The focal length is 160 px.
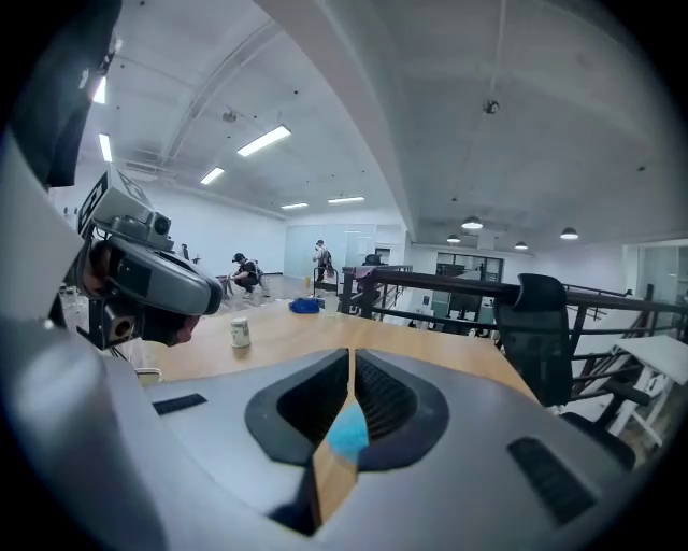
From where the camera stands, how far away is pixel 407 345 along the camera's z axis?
58.1cm

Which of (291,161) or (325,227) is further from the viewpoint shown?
(325,227)

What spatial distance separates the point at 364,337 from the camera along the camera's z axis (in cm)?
64.2

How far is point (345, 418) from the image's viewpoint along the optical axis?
0.245m

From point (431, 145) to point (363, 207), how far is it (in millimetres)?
3196

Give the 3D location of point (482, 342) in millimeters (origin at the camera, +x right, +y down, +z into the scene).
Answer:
(601, 332, 584)

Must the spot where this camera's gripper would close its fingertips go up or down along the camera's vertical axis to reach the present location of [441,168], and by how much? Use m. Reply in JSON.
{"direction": "up", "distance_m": 2.342}

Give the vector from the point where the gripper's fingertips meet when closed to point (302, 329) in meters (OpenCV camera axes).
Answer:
(-0.193, 0.202, 0.548)

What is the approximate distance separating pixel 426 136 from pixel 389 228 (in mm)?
3199

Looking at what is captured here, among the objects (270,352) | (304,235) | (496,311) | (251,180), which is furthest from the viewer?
(304,235)

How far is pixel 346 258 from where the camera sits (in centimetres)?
559.6

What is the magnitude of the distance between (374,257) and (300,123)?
2.994m

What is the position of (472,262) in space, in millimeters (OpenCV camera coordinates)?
(5167, -327, 5924)

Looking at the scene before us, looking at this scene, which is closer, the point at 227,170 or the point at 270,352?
the point at 270,352

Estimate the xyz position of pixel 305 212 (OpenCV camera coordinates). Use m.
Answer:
(-1.735, -2.270, 6.145)

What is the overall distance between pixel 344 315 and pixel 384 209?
511.6cm

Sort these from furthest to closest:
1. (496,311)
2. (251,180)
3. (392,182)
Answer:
1. (251,180)
2. (392,182)
3. (496,311)

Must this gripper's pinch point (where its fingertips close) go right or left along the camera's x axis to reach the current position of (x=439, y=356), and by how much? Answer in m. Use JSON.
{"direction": "right", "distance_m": 0.327}

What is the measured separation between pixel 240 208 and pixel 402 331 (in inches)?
266.85

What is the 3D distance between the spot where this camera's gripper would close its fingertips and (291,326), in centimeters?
64.4

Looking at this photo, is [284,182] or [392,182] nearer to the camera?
[392,182]

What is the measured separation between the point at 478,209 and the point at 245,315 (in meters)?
6.442

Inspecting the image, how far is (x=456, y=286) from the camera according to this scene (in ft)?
2.467

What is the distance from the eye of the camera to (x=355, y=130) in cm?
270.1

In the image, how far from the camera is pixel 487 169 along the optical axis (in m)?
2.577

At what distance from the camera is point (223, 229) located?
4758mm

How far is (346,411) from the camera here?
0.271 metres
